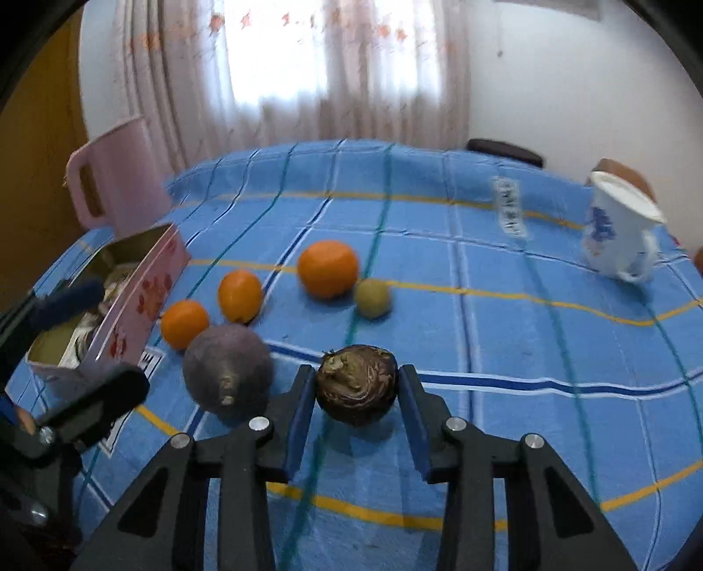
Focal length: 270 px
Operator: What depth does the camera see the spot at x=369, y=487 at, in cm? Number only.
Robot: 10
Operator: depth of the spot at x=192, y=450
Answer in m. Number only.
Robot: 0.06
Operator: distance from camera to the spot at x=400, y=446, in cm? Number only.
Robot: 12
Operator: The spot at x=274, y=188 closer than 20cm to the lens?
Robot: No
